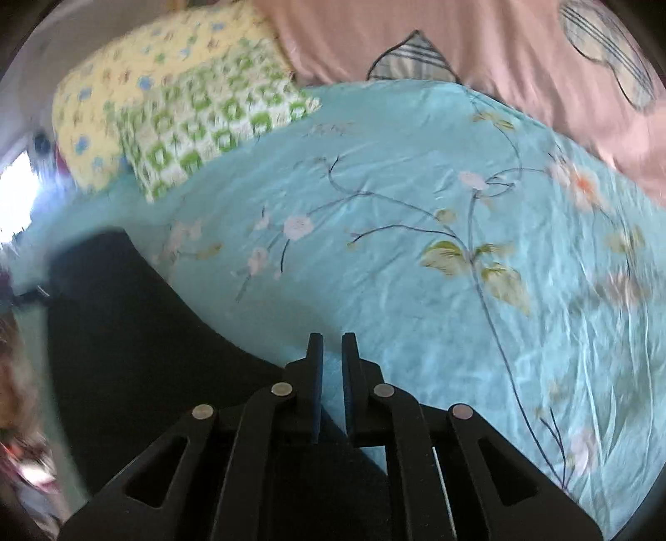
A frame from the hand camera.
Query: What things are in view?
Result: Blue floral fabric, patterned pillows, pink fabric with patches, black item, gripper
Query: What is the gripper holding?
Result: Nothing clearly held
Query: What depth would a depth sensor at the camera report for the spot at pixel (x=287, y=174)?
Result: about 0.264 meters
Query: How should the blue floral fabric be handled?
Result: Pinch a loose fold gently and lift slowly so it doesn't snag or tear.
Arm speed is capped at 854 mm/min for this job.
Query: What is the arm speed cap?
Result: The arm speed is capped at 854 mm/min.
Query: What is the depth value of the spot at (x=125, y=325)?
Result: about 0.138 meters
